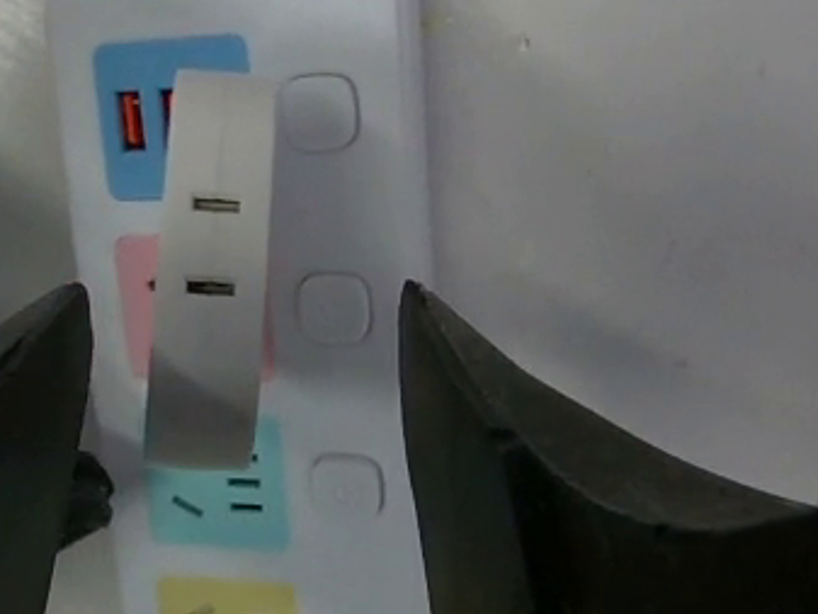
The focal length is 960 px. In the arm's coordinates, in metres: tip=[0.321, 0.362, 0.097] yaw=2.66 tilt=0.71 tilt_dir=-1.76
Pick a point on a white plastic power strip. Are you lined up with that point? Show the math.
White plastic power strip: pixel (273, 588)
Spot straight below the gripper: (250, 297)
Error right in the image ≈ -0.008 m (measured in the arm's xy plane; from this camera angle, the point appears right of the landing spot)
Error up in the image ≈ -0.086 m
Image right, in the arm's axes = (cos(yaw), sin(yaw)) = (cos(2.66), sin(2.66)) = (-0.886, 0.463)
Image up, in the arm's axes = (-sin(yaw), cos(yaw)) = (-0.463, -0.886)
Move = error right × image right + error up × image up = -0.008 × (-0.886, 0.463) + (-0.086) × (-0.463, -0.886) = (0.047, 0.072) m
Target = tip + move = (0.321, 0.362) + (0.047, 0.072) = (0.368, 0.434) m
Length of the move = √(0.047² + 0.072²) = 0.086 m
Lined up (within 0.02 m)? 0.086 ≥ 0.02, so no
